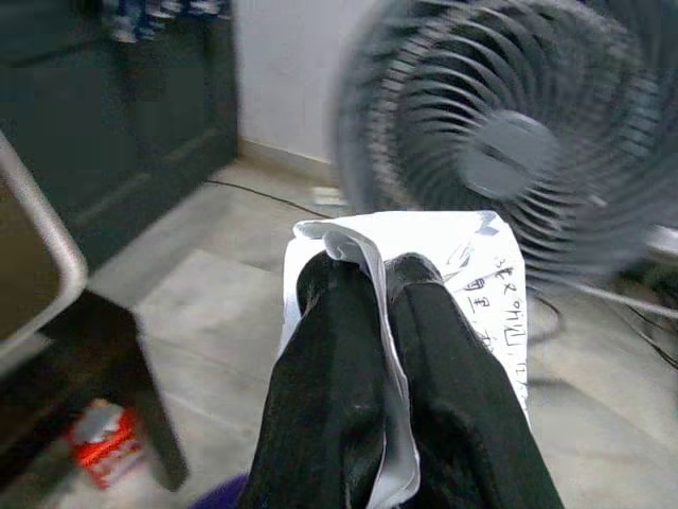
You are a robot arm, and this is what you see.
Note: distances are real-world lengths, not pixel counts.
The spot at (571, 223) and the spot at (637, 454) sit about 79.2 cm from each other.
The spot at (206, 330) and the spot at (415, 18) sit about 85.8 cm from each other.
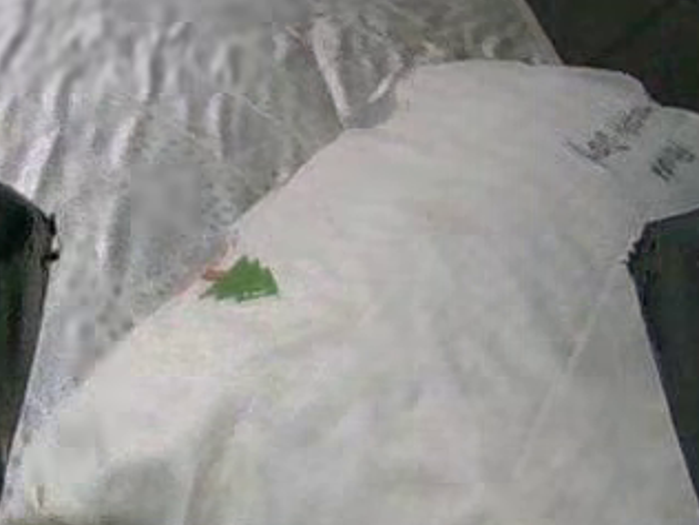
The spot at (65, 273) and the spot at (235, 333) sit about 23.5 cm from each other.
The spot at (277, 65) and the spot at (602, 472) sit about 65.0 cm from each other.
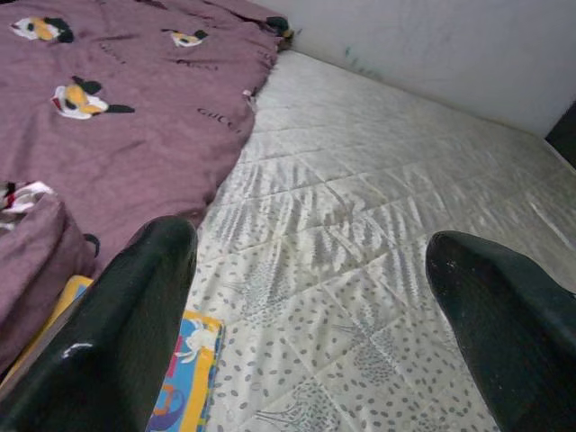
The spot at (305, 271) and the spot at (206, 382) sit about 21.3 cm from each other.
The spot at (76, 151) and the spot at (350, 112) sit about 72.2 cm from each other.
